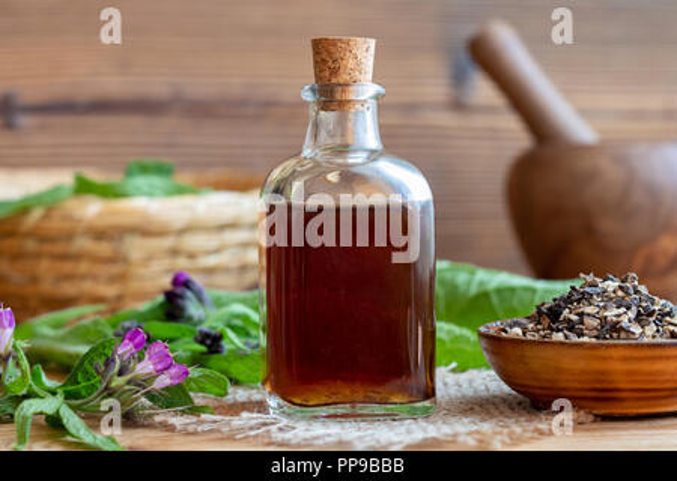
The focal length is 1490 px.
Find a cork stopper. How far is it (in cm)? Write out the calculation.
Pixel: (343, 60)
Edge pixels: (313, 62), (372, 57)
Size in pixels = sqrt((372 - 313)**2 + (62 - 57)**2) = 59 px
True size ~ 2.0 cm
Depth = focal length * true size / size in pixels = 1490 * 2.0 / 59 = 50.5 cm
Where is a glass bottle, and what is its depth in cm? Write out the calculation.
Pixel: (346, 260)
Edge pixels: (340, 38), (352, 417)
Size in pixels = sqrt((352 - 340)**2 + (417 - 38)**2) = 379 px
True size ~ 12.4 cm
Depth = focal length * true size / size in pixels = 1490 * 12.4 / 379 = 48.7 cm
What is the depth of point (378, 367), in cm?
48.2
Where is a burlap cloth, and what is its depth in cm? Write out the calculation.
Pixel: (450, 423)
Edge pixels: (149, 423), (591, 417)
Size in pixels = sqrt((591 - 149)**2 + (423 - 417)**2) = 442 px
True size ~ 14.3 cm
Depth = focal length * true size / size in pixels = 1490 * 14.3 / 442 = 48.2 cm
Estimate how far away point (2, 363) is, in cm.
47.5
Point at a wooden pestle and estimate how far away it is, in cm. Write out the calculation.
Pixel: (528, 86)
Edge pixels: (480, 29), (576, 143)
Size in pixels = sqrt((576 - 480)**2 + (143 - 29)**2) = 149 px
True size ~ 8.5 cm
Depth = focal length * true size / size in pixels = 1490 * 8.5 / 149 = 85.0 cm
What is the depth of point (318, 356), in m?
0.481
